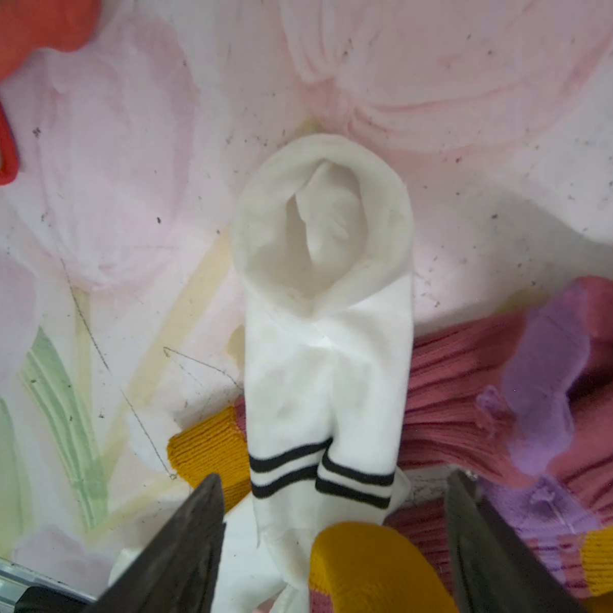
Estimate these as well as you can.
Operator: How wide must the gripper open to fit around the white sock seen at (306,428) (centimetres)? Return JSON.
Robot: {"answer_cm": 6.3}
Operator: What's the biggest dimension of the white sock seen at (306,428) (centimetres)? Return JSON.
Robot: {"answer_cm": 14.2}
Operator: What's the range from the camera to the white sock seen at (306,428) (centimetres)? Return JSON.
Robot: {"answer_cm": 13.8}
